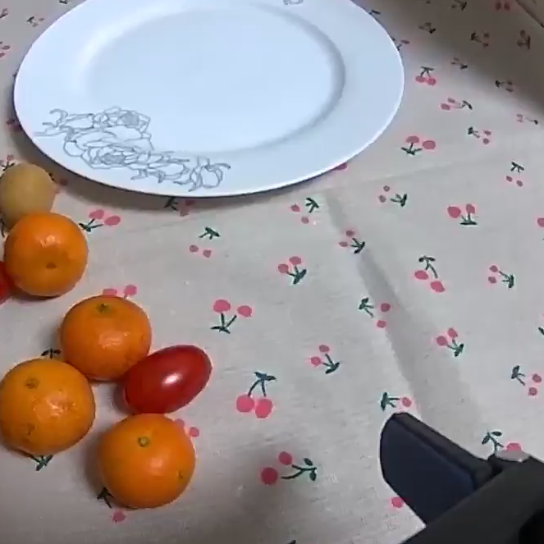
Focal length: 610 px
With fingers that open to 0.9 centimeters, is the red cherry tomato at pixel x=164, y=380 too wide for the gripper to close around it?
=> Yes
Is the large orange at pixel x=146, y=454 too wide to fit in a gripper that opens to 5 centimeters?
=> No
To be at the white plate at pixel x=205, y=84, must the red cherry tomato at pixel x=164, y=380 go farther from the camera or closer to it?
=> farther
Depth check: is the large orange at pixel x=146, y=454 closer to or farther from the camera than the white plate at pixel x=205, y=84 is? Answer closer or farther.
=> closer
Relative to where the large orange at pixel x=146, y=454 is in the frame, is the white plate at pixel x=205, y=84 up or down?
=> up
